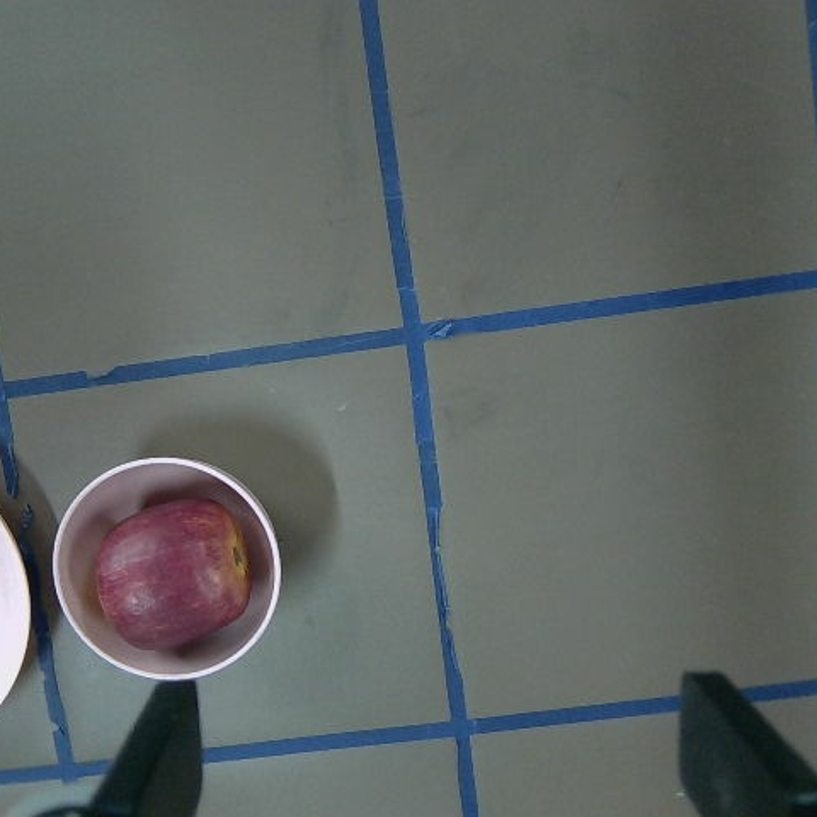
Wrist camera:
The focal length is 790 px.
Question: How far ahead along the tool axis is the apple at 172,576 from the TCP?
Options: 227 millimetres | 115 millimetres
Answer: 227 millimetres

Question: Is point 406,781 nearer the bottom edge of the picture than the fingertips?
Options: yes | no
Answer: yes

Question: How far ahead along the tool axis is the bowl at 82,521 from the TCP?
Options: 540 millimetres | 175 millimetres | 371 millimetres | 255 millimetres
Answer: 255 millimetres

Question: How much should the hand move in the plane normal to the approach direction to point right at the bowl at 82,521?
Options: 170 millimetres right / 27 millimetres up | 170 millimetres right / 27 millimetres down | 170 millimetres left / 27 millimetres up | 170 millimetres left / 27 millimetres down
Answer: 170 millimetres left / 27 millimetres down

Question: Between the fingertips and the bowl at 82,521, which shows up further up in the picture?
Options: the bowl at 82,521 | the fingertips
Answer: the bowl at 82,521

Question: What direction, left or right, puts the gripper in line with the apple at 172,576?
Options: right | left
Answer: left

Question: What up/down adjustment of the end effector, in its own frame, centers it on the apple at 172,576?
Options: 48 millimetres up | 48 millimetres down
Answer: 48 millimetres down

